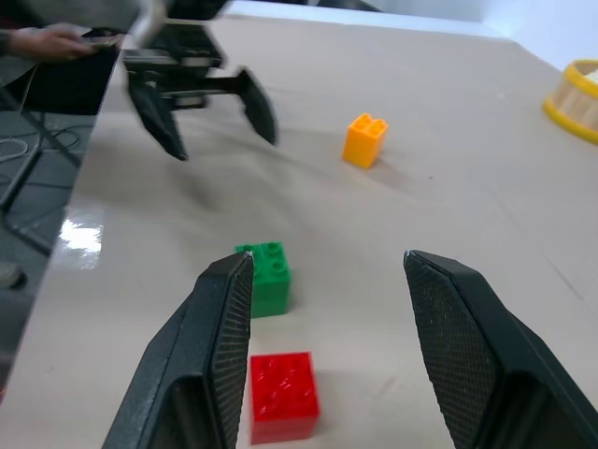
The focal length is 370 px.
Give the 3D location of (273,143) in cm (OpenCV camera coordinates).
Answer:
(-1.8, -6.5, 30.8)

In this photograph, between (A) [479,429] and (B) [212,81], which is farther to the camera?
(B) [212,81]

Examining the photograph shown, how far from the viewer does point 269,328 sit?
0.22 metres

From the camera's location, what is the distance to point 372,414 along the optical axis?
191mm

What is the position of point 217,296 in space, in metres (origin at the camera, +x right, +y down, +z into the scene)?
(-0.016, 0.015, 0.074)

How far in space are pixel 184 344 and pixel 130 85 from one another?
0.773 ft

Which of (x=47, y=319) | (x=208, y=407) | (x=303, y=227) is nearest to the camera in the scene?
(x=208, y=407)

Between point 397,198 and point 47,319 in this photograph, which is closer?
point 47,319

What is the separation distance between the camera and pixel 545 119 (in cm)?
50.4

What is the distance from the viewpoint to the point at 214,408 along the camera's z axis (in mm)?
63

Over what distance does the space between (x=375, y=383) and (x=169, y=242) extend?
0.16 meters

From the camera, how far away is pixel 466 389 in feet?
0.23

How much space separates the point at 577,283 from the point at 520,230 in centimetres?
5.8

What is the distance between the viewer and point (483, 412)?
0.06 m

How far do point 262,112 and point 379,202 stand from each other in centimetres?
12.5

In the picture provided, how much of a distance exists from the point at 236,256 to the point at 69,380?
156mm

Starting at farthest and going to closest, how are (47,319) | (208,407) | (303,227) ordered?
1. (303,227)
2. (47,319)
3. (208,407)

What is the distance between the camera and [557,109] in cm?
51.7

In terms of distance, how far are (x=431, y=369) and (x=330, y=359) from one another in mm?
132

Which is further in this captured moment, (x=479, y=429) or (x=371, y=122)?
(x=371, y=122)

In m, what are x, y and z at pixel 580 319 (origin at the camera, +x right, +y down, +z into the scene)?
(0.198, 0.068, 0.257)

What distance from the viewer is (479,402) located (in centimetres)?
6.5

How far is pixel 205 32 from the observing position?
0.907ft
